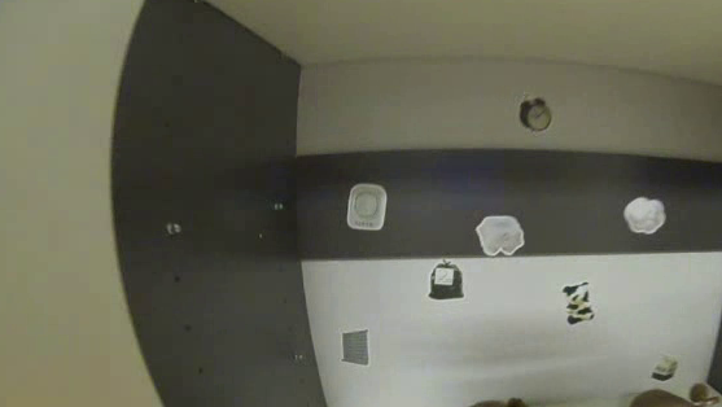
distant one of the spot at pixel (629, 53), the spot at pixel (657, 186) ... the spot at pixel (657, 186)
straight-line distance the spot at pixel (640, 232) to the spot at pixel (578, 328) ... 138 millimeters
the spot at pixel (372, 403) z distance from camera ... 419 millimeters
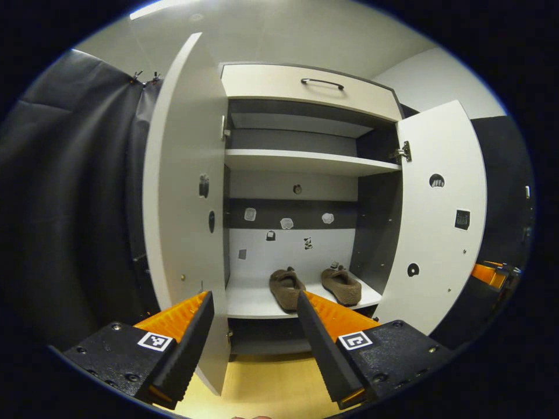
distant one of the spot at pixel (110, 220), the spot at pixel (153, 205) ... the spot at pixel (110, 220)
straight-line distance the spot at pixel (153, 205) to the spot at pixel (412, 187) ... 519 millimeters
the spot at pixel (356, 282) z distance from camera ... 459 millimeters
